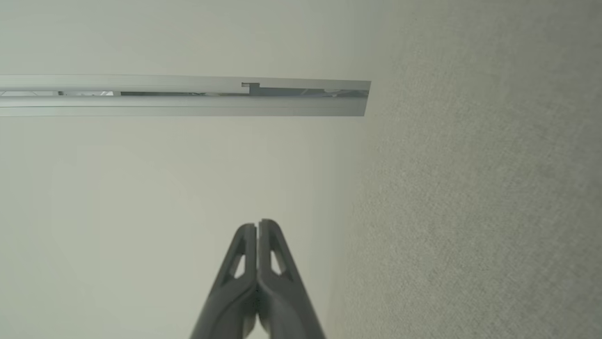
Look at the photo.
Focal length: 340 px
d(the surface at (125, 44), the surface at (474, 317)) - 65 centimeters
extra camera distance the surface at (99, 105) compared to the surface at (365, 262) - 27 centimeters
less depth (the surface at (474, 317) vs the surface at (125, 44)) - The surface at (474, 317)
the surface at (512, 125) camera distance - 18 centimeters
depth to the surface at (358, 55) - 67 centimeters
depth of the surface at (431, 83) - 26 centimeters
